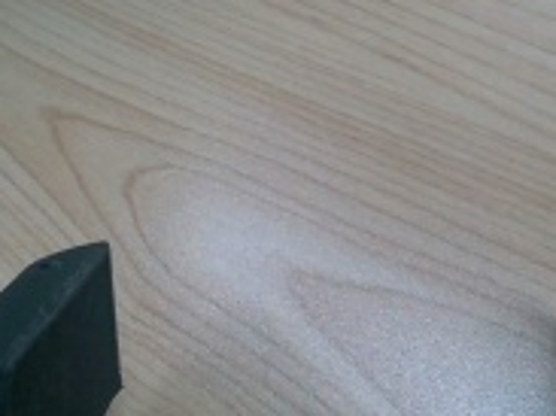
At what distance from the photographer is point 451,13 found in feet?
0.506

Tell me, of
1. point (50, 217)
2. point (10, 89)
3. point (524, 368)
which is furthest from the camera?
point (10, 89)

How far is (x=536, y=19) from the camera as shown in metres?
0.149

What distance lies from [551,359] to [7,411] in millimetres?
81

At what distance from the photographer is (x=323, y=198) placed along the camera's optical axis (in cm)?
12.9

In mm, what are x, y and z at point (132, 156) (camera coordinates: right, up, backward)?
(-31, 11, -142)

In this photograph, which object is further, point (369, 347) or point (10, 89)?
point (10, 89)

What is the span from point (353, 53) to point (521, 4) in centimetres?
4.0

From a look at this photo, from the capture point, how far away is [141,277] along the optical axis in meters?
0.124

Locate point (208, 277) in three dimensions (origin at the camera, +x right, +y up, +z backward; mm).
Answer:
(-13, -13, -122)

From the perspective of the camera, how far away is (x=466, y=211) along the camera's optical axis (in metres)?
0.122

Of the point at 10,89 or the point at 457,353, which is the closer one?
the point at 457,353

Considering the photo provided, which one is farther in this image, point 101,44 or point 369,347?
point 101,44

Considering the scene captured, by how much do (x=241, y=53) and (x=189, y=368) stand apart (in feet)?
0.256

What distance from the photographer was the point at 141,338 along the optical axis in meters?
0.117

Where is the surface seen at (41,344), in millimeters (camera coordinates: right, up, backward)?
(-25, -14, -69)

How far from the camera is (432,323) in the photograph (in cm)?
11.1

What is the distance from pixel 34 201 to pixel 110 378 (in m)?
0.053

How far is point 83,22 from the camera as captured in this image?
0.171m

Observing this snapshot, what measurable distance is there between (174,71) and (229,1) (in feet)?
0.085

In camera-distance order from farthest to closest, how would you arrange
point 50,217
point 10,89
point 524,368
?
1. point 10,89
2. point 50,217
3. point 524,368

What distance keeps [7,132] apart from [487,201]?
10.6 cm

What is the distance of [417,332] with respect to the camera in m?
0.110
